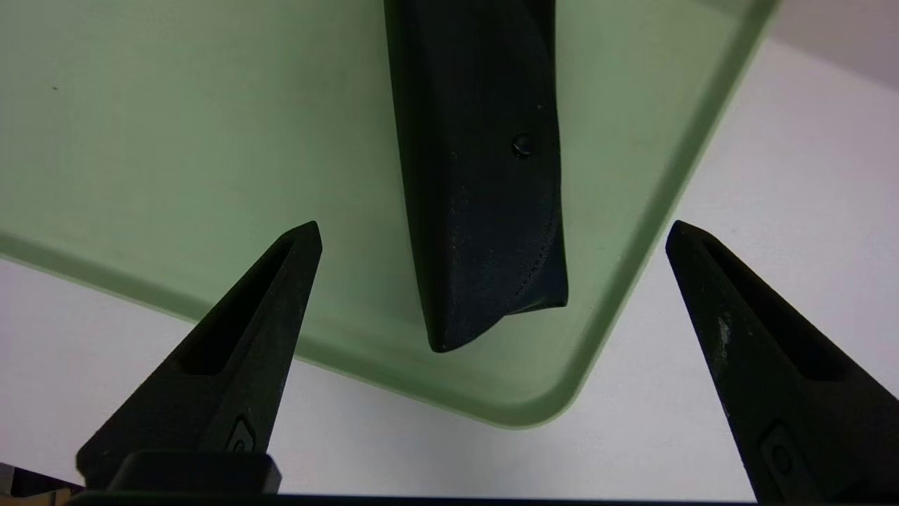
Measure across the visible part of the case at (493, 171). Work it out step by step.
Physical span ≈ 6.8 cm
Edges: (402, 176), (560, 169)
Span in pixels = √((560 − 402)² + (176 − 169)²) = 158 px
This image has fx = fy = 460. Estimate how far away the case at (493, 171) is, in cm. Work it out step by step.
Distance = focal length × physical span ÷ span in pixels = 460 × 6.8 ÷ 158 = 19.8 cm
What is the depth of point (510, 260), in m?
0.198
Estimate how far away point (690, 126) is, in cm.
21.4
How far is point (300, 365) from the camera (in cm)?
25.1
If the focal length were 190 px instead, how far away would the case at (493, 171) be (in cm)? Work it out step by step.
Distance = focal length × physical span ÷ span in pixels = 190 × 6.8 ÷ 158 = 8.2 cm
